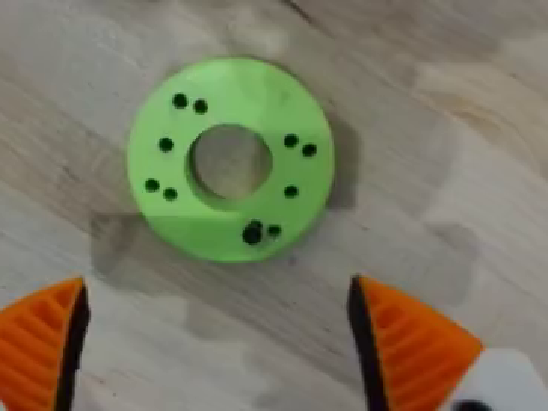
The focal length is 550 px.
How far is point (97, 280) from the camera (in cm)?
28.2
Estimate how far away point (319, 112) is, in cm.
22.3
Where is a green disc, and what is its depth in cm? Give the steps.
Position in the image: (227, 91)
Endpoints: (129, 160), (334, 160)
Apparent size = 334 − 129 = 205 px
Actual size ≈ 8.7 cm
Distance = focal length × actual size ÷ apparent size = 550 × 8.7 ÷ 205 = 23.3 cm
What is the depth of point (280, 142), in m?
0.23
